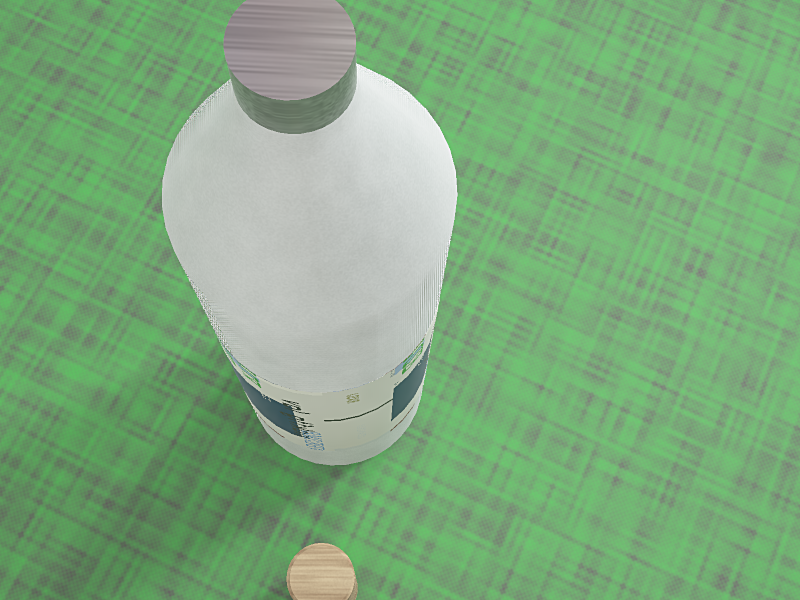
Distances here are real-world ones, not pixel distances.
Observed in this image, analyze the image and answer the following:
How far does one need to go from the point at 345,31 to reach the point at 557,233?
1.107 ft

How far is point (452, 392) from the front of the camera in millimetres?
528

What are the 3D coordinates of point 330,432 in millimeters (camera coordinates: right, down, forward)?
(-29, 56, 437)

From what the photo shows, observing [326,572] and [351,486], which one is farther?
[351,486]

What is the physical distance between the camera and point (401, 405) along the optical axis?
44.6 centimetres

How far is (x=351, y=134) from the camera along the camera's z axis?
0.26 meters

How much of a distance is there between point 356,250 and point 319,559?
18.6 centimetres

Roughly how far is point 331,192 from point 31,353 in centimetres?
32.1

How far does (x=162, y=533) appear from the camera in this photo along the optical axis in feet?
1.65

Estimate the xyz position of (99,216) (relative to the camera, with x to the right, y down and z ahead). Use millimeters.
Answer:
(-161, -45, 555)

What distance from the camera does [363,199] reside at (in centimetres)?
27.0

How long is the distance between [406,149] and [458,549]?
10.92 inches

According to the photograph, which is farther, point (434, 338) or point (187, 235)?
point (434, 338)

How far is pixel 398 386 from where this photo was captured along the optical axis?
1.329ft

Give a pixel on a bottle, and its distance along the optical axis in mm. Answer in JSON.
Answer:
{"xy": [314, 229], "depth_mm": 270}

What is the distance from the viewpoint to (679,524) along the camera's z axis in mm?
510

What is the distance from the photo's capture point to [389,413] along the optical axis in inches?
17.34

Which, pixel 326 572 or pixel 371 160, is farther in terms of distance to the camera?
pixel 326 572
